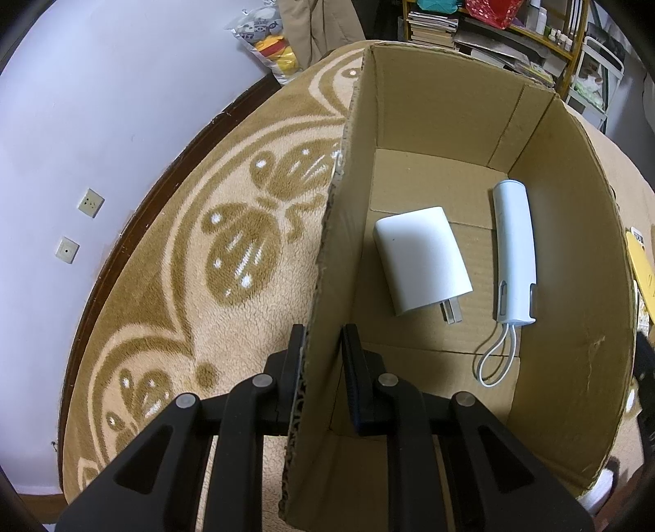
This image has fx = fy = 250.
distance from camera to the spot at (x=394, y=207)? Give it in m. Around 0.19 m.
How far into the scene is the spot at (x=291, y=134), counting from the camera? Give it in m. Around 0.26 m.
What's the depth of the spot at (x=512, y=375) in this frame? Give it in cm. Around 13 cm.
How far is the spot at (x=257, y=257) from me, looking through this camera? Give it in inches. Around 8 in.
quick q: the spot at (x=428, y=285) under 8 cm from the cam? Nope.
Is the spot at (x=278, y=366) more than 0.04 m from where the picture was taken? Yep.
